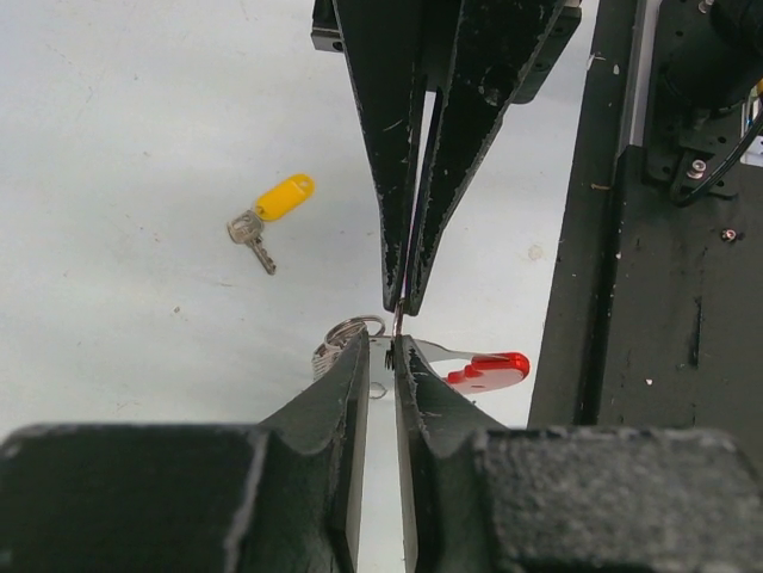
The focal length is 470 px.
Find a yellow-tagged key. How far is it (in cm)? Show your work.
Pixel: (292, 191)
Edge pixels: (258, 215), (310, 179)
Size in pixels = sqrt((310 - 258)^2 + (215 - 179)^2) = 63 px
Actual size ≈ 4.8 cm
Depth = focal length * actual size / size in pixels = 470 * 4.8 / 63 = 35.8 cm
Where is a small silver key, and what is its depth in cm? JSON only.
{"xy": [244, 229], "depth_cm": 34.0}
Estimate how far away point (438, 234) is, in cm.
13.5
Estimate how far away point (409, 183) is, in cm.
12.6
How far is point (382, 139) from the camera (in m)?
0.119
